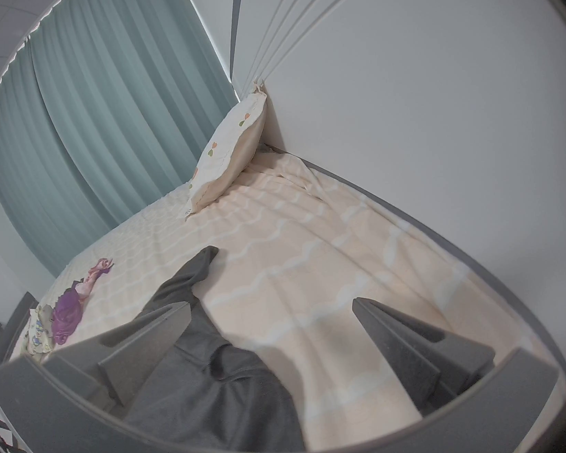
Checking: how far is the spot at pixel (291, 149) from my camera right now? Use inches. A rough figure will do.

18 in

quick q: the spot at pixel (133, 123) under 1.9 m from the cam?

Yes

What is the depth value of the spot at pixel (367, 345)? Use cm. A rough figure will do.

13 cm

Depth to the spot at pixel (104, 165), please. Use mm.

1005 mm

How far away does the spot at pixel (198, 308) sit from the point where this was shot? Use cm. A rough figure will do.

21 cm

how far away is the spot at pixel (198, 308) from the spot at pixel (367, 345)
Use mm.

202 mm

